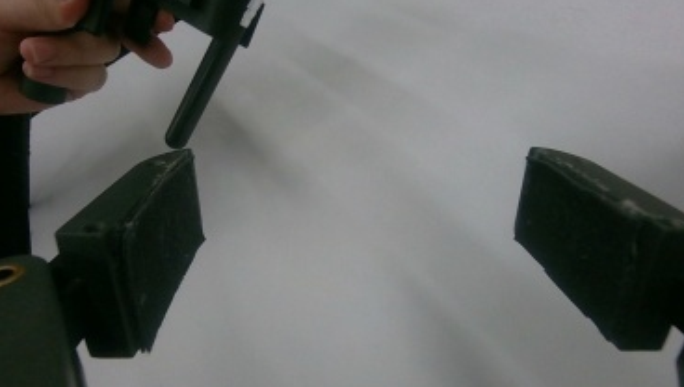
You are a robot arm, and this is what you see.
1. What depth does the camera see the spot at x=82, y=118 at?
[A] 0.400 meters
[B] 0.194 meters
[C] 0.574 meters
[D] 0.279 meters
[A] 0.400 meters
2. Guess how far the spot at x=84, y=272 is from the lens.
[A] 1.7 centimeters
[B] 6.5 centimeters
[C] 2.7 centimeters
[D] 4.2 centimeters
[B] 6.5 centimeters
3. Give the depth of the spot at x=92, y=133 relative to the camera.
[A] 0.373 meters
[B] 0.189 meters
[A] 0.373 meters
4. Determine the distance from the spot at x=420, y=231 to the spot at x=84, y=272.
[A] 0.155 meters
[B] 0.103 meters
[A] 0.155 meters
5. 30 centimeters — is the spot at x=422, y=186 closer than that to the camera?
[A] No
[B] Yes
[B] Yes
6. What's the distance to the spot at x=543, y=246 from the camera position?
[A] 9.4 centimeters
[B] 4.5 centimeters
[A] 9.4 centimeters
